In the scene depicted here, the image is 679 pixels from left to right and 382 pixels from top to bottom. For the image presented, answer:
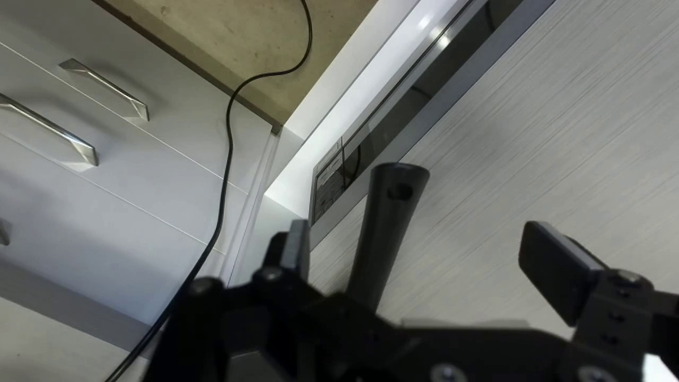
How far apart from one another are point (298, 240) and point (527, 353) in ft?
0.256

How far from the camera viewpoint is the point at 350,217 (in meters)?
0.334

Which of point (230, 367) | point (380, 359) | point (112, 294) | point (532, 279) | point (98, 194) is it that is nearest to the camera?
point (380, 359)

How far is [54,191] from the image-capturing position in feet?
1.723

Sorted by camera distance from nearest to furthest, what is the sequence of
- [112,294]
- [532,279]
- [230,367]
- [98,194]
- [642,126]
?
[230,367], [532,279], [642,126], [112,294], [98,194]

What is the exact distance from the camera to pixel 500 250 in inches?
13.92

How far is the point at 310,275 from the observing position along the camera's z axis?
1.219 feet

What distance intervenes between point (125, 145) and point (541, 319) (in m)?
0.679

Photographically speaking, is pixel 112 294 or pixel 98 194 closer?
pixel 112 294

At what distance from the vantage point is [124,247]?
0.532 m

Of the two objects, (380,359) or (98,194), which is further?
(98,194)

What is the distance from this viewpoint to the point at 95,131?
25.80 inches

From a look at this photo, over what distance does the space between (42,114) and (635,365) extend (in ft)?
2.482

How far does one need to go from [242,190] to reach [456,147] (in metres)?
0.592

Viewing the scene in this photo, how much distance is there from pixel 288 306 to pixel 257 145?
92.5 cm

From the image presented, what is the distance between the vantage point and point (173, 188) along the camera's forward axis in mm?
680

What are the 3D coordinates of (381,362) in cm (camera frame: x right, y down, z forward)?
(0.8, 3.4, 7.7)

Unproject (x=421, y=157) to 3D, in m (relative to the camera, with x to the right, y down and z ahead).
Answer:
(0.064, -0.027, 0.302)

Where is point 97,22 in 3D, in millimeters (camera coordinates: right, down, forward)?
(-571, -402, 923)

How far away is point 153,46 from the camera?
101.0 cm

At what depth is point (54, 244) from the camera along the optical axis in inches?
18.56

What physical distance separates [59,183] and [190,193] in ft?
0.660
